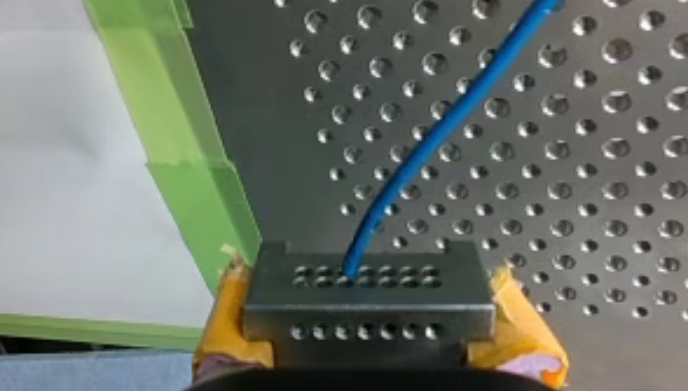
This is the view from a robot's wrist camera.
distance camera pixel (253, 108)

293 millimeters.

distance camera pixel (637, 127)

255 millimeters.

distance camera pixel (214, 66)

283 millimeters.

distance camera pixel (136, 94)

304 millimeters.

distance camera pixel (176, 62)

286 millimeters.

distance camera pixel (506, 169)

282 millimeters.

